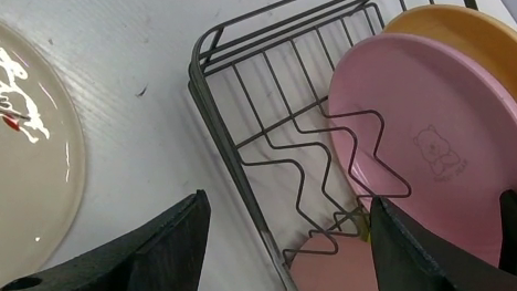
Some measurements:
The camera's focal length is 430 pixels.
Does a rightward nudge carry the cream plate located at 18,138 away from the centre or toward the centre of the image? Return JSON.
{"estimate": "toward the centre"}
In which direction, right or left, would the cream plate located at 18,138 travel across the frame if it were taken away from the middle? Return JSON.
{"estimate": "left"}
